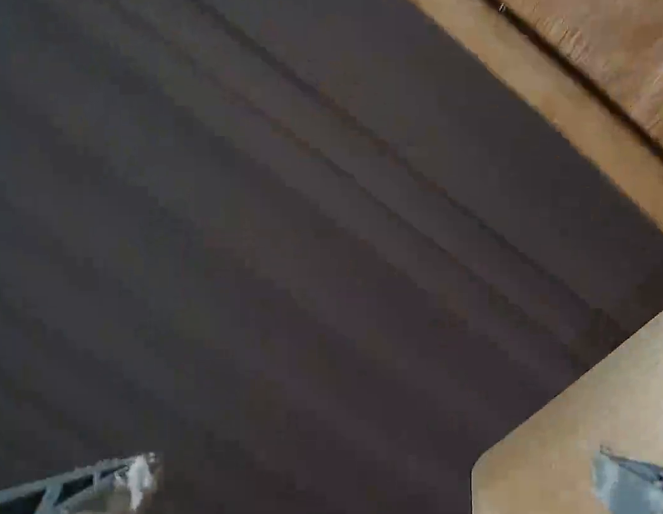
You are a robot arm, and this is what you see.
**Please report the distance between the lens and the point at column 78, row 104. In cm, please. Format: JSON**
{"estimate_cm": 107.3}

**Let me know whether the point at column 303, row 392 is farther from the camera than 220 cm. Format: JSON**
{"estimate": false}

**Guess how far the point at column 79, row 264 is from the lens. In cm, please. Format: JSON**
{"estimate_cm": 121.4}

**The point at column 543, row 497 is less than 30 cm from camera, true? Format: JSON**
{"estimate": false}

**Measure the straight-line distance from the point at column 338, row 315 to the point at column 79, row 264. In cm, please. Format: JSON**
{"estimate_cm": 51.8}

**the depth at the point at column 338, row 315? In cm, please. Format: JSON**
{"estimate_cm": 114.3}

